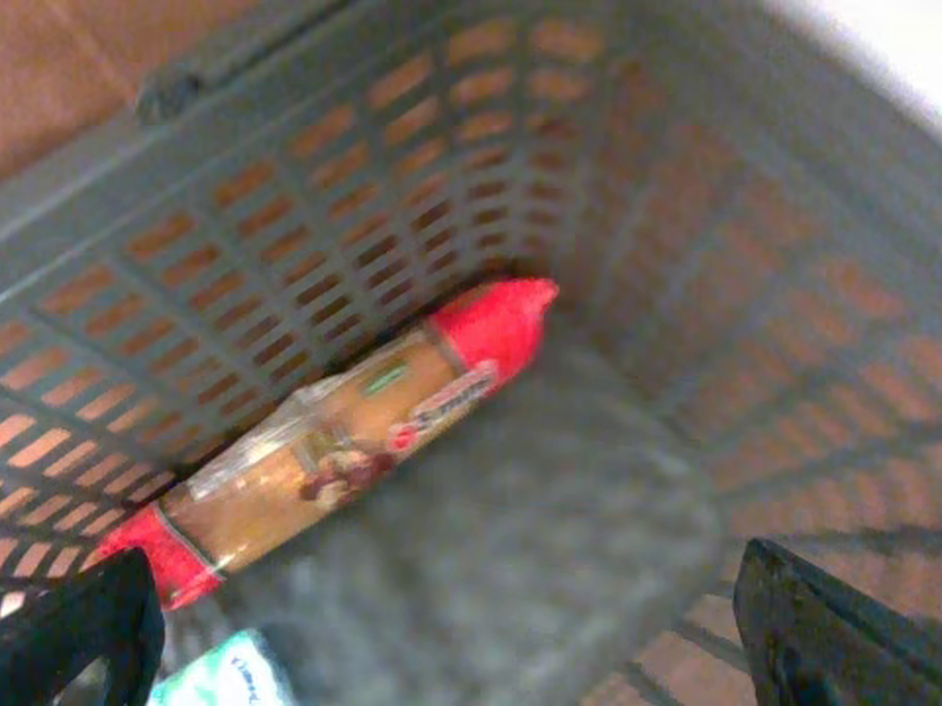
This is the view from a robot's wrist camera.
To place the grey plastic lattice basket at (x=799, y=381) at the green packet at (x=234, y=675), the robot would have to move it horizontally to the left in the image.
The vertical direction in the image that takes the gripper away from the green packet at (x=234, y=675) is up.
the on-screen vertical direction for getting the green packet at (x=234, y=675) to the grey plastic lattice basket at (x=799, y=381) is up
